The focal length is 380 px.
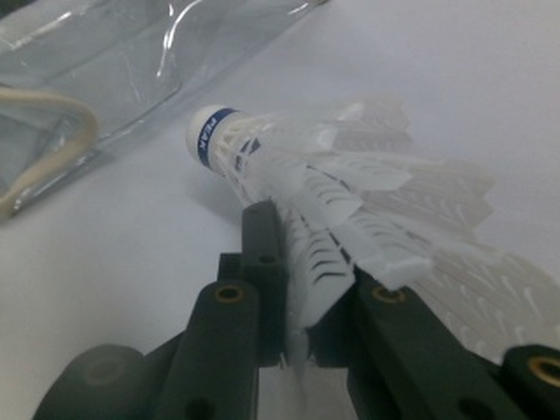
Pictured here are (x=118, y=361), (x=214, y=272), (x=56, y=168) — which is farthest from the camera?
(x=56, y=168)

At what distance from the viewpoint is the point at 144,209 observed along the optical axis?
16.8 cm

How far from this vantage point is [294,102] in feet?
0.651

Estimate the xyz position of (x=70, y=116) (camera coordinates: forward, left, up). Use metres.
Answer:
(0.196, 0.113, 0.051)

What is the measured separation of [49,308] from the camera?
143 millimetres

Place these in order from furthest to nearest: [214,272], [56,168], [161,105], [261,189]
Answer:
[161,105] > [56,168] > [214,272] > [261,189]

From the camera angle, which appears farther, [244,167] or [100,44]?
[100,44]

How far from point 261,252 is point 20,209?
0.529 feet

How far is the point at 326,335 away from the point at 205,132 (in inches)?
3.97

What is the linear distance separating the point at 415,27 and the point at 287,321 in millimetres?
206

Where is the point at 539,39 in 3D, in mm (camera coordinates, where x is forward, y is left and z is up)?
(198, -128, 85)

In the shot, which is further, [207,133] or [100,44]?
[100,44]

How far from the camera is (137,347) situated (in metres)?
0.128

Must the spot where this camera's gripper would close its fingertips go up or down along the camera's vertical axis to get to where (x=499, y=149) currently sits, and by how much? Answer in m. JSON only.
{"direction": "up", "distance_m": 0.033}

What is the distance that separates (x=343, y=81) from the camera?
20.3cm

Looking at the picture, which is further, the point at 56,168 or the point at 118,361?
the point at 56,168

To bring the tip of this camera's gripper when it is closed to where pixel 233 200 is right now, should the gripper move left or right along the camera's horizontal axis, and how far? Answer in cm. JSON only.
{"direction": "left", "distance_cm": 2.0}

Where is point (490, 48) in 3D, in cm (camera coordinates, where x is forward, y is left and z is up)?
(20.0, -10.6, 8.2)

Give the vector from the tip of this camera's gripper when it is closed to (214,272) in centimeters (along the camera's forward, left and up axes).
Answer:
(3.0, 2.5, -1.5)

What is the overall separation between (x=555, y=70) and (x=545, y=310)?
0.434ft

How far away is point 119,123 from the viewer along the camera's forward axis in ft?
0.674

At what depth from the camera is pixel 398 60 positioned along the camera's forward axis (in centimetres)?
20.6

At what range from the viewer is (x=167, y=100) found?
216mm

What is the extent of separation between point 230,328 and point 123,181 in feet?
0.474

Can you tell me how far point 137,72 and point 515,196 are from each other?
0.218 metres

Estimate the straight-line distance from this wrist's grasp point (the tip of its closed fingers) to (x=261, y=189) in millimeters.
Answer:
16

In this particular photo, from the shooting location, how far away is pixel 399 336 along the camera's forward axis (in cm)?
5.9
